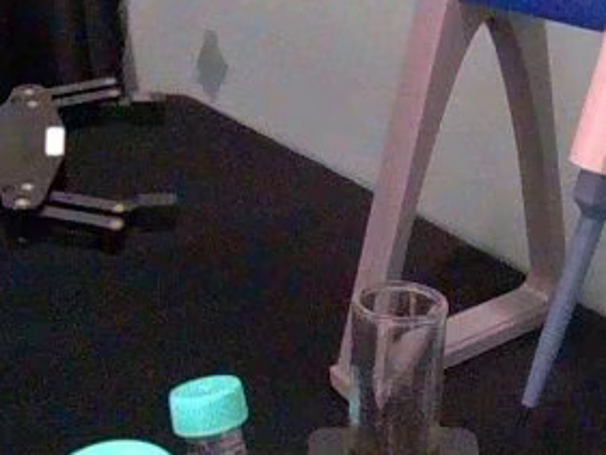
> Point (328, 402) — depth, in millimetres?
448
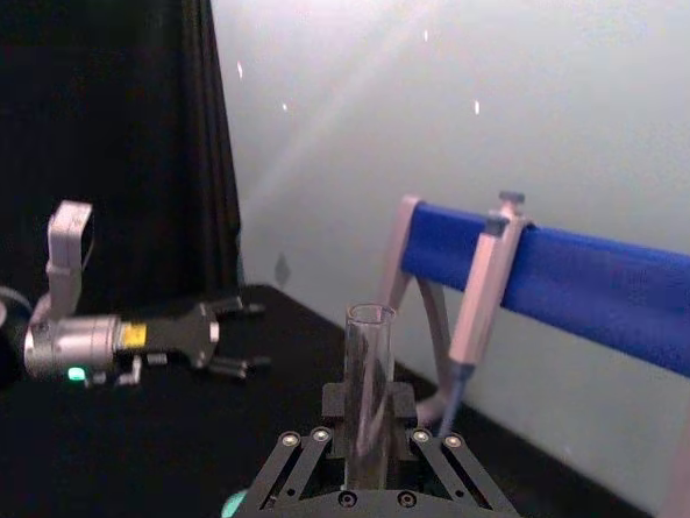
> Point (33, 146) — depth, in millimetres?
879
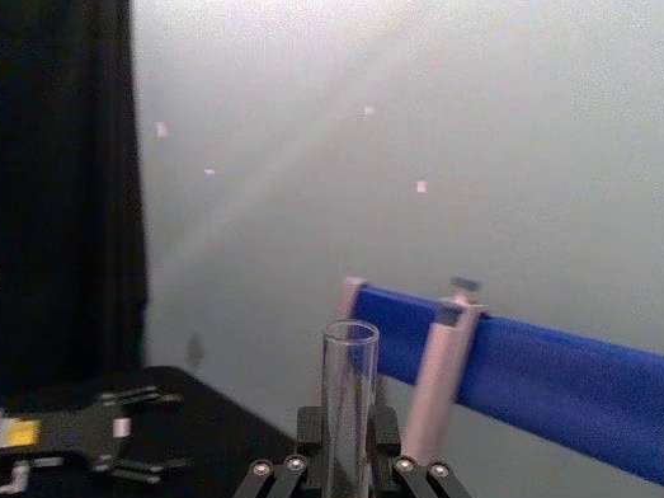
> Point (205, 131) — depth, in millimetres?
846
